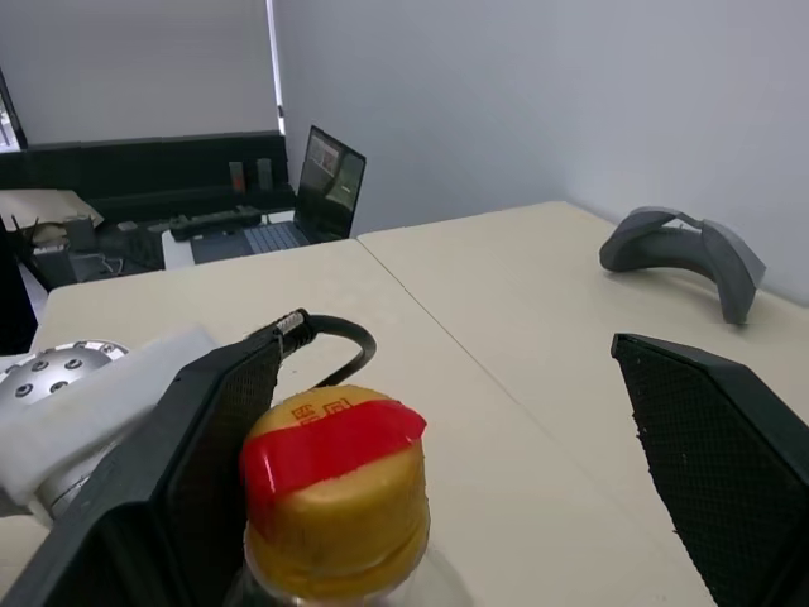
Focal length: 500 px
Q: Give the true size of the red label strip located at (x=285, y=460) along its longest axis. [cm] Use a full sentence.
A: A ruler laid along the red label strip located at (x=285, y=460) would read about 2.9 centimetres.
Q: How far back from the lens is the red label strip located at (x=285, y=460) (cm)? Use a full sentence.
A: From where the picture was taken, the red label strip located at (x=285, y=460) is about 7.2 centimetres away.
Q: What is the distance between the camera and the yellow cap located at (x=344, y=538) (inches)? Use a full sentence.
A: From where the picture was taken, the yellow cap located at (x=344, y=538) is about 2.8 inches away.
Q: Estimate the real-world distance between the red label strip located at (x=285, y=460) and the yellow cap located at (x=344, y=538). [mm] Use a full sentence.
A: The distance separating the red label strip located at (x=285, y=460) and the yellow cap located at (x=344, y=538) is roughly 14 millimetres.
